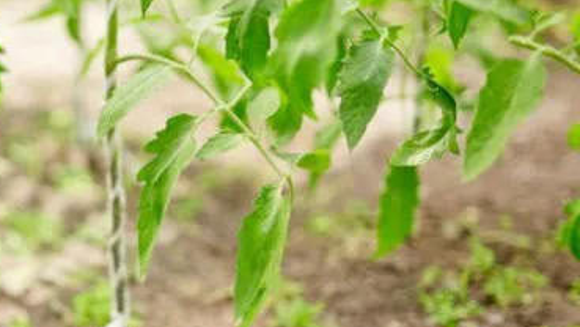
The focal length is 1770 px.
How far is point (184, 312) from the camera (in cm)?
151.9
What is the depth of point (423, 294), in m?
1.499
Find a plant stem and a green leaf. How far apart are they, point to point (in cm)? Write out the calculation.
Plant stem: at (216, 102), depth ≈ 114.3 cm
Green leaf: at (162, 178), depth ≈ 112.1 cm
Offset across the image ≈ 6.1 cm
Depth offset = 114.3 - 112.1 = 2.2 cm
Total distance = √(offset across the image² + depth offset²) = √(6.1² + 2.2²) = 6.5 cm
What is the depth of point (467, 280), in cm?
151.7
